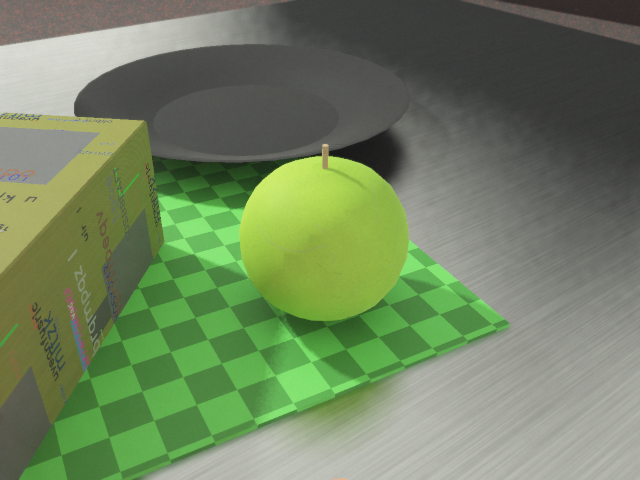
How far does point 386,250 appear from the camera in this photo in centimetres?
25.5

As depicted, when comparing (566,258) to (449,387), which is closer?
(449,387)

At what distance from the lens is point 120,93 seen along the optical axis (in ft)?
1.599

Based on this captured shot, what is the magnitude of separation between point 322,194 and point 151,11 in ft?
11.200

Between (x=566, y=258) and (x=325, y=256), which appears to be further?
(x=566, y=258)

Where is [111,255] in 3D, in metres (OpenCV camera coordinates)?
(-0.091, 0.007, 0.275)

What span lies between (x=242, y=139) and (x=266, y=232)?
20.6 cm

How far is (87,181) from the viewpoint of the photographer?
250mm

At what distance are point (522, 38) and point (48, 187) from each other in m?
0.587

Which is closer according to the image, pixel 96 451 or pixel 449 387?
pixel 96 451

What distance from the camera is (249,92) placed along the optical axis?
52.4 centimetres

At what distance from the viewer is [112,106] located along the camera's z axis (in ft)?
1.530

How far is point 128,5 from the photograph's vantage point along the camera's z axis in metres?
3.436

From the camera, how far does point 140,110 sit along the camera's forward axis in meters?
0.479

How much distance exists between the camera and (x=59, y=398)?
23.9 centimetres

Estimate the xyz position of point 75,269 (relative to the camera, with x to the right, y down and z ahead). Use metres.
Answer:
(-0.094, 0.011, 0.244)

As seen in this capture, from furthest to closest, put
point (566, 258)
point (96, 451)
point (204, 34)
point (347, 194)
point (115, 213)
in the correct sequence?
point (204, 34)
point (566, 258)
point (115, 213)
point (347, 194)
point (96, 451)

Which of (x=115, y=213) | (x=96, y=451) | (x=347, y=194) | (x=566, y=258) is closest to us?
(x=96, y=451)

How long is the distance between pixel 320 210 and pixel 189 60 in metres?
0.352

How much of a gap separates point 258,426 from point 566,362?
0.133m

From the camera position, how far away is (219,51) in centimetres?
56.1

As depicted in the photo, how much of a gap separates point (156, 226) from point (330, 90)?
24.4cm

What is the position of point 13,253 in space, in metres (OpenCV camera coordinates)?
(-0.100, 0.004, 0.207)
